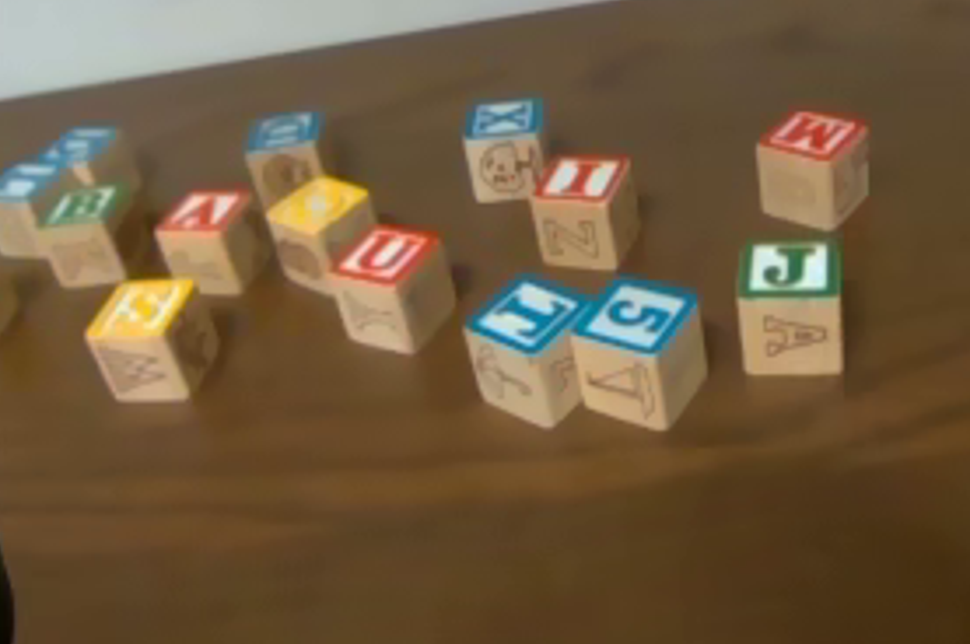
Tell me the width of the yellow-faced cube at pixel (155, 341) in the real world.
Something like 4.3 centimetres.
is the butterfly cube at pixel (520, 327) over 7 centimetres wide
no
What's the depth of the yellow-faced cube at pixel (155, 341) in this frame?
Roughly 37.4 centimetres.
